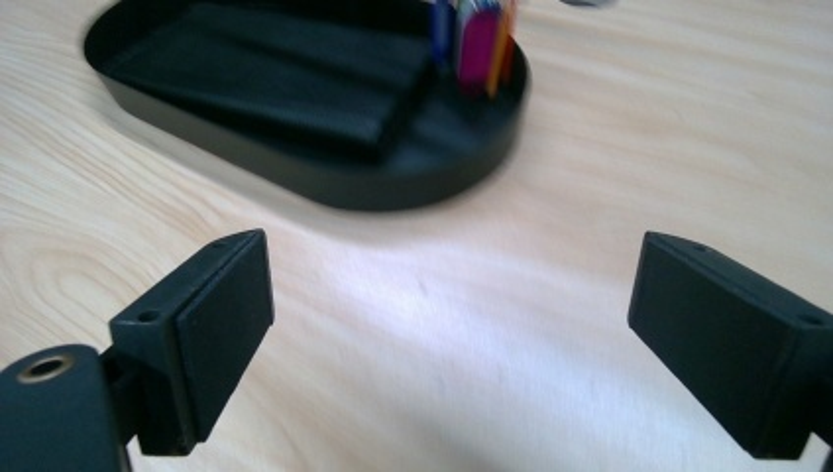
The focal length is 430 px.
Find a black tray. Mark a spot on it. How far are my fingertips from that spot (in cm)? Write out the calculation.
Where the fingertips would meet: pixel (449, 260), depth: about 11.2 cm
Black tray: pixel (389, 158), depth: about 22.9 cm
Ahead = object depth - fingertip depth = 22.9 - 11.2 = 11.7 cm
Right of the fingertips: about -2.3 cm
Down from the fingertips: about -4.8 cm
Distance = sqrt(ahead^2 + right^2 + down^2) = sqrt(11.7^2 + (-2.3)^2 + (-4.8)^2) = 12.9 cm
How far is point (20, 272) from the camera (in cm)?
19.5
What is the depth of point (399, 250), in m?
0.196
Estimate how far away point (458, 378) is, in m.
0.161
